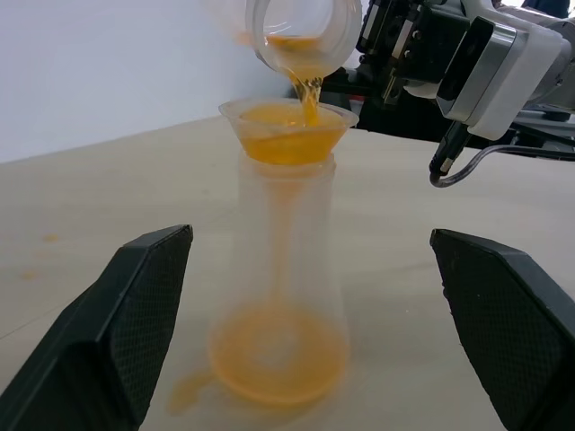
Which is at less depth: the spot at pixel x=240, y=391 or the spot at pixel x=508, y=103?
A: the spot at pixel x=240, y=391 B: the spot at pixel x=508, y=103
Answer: B
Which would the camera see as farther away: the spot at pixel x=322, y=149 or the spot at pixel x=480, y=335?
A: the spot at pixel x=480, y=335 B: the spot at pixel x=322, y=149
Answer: B
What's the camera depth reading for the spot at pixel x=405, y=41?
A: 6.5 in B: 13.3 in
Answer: A
